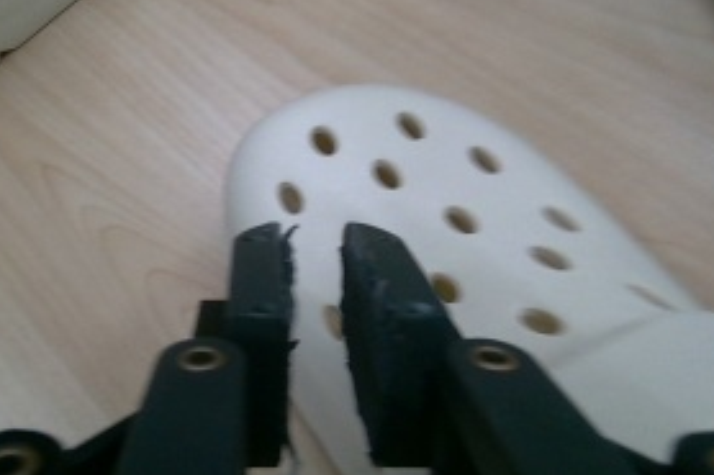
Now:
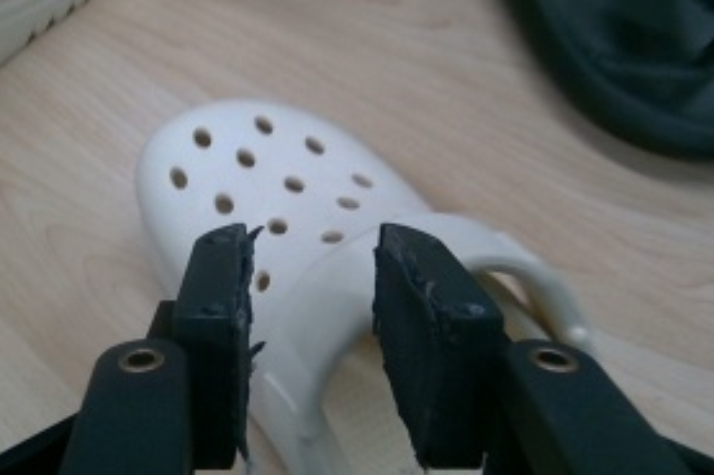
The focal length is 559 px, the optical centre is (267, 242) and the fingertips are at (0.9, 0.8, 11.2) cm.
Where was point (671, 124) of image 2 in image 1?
out of view
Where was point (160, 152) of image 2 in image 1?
[264, 156]
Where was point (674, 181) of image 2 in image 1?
out of view
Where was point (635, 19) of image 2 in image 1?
out of view
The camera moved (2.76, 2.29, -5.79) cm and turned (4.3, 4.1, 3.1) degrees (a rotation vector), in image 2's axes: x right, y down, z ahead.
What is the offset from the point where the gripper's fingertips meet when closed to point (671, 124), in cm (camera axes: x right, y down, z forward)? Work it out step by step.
Same point in image 1: out of view, so can't triangulate
Estimated depth ≈ 23.9 cm
Right of the camera ≈ 17.5 cm
Down from the camera ≈ -5.1 cm
Offset = (right, down, depth) - fingertips = (17.5, -5.1, 23.9) - (0.9, 0.8, 11.2) = (16.6, -5.9, 12.7) cm
Between the fingers? no
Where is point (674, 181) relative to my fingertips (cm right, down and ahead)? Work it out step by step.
Same point in image 1: out of view, so can't triangulate
Estimated depth ≈ 24.6 cm
Right of the camera ≈ 18.1 cm
Down from the camera ≈ -2.7 cm
Offset = (right, down, depth) - fingertips = (18.1, -2.7, 24.6) - (0.9, 0.8, 11.2) = (17.2, -3.5, 13.4) cm
Between the fingers? no
